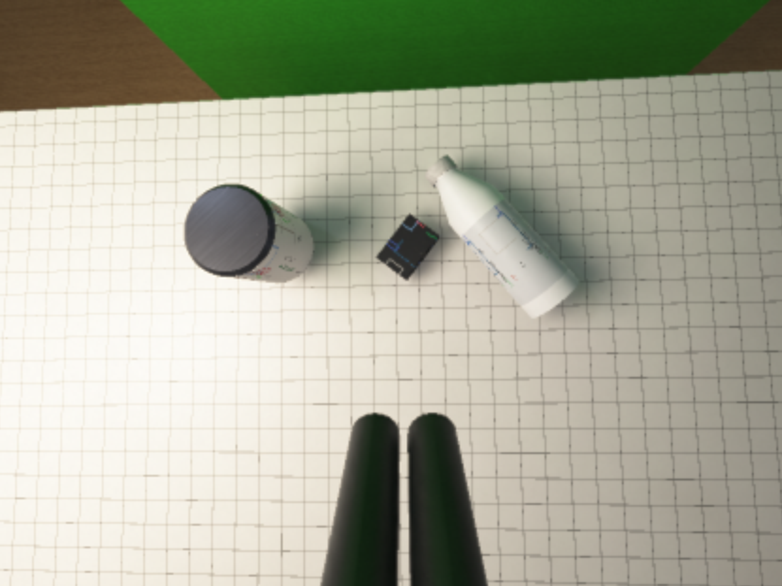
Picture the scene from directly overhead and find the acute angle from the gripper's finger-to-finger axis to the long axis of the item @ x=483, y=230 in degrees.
50 degrees
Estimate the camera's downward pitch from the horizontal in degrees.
84 degrees
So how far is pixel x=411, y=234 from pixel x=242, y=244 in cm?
15.4 cm
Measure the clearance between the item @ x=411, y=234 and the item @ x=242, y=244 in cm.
6.7 cm
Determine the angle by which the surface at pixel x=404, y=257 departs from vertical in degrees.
89 degrees
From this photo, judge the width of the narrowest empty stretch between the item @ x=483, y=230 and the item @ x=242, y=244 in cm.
12.7 cm
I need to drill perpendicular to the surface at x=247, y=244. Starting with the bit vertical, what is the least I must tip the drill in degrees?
0 degrees
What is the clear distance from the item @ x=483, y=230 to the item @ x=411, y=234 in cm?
1.4 cm
